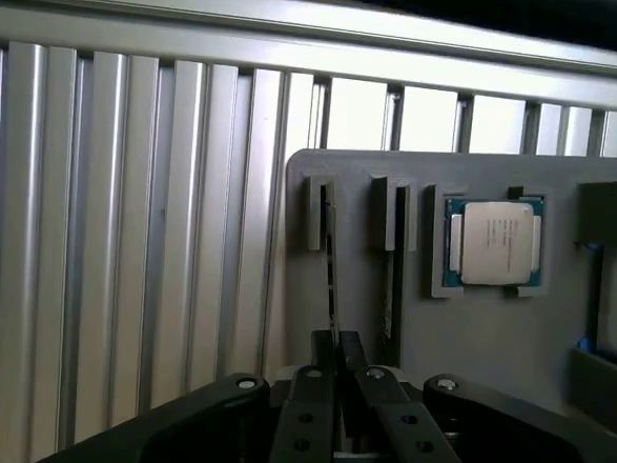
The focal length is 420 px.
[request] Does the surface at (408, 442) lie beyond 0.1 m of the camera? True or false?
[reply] false
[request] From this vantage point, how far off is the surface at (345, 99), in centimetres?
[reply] 22.2 cm
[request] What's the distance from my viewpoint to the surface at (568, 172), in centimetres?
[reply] 22.9 cm
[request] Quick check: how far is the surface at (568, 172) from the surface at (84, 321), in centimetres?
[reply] 27.4 cm
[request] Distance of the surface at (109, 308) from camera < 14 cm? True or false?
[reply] false
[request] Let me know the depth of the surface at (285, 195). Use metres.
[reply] 0.220 m
